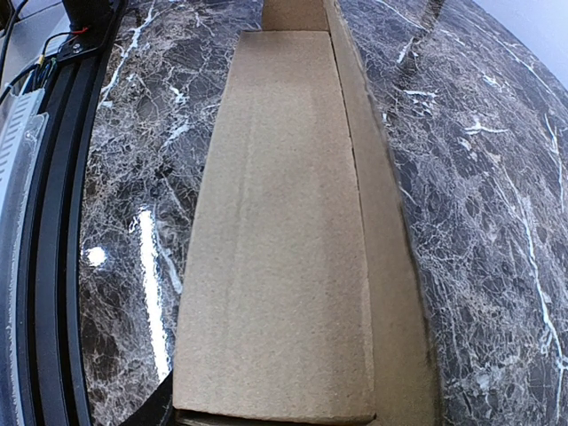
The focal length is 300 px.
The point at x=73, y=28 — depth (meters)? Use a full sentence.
From the viewpoint of this photo, the point at x=73, y=28 is 0.306 meters away.
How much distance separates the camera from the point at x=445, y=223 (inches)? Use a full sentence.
From where the picture was taken, the point at x=445, y=223 is about 7.9 inches away.
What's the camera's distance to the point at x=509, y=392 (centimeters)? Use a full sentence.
The point at x=509, y=392 appears at a camera distance of 14.1 centimeters.
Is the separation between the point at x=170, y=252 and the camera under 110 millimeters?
no
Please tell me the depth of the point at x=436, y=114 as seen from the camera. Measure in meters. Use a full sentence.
From the lens, the point at x=436, y=114 is about 0.255 meters away.
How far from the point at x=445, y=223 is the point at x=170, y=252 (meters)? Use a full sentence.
The distance separating the point at x=170, y=252 and the point at x=445, y=223 is roughly 0.193 meters.
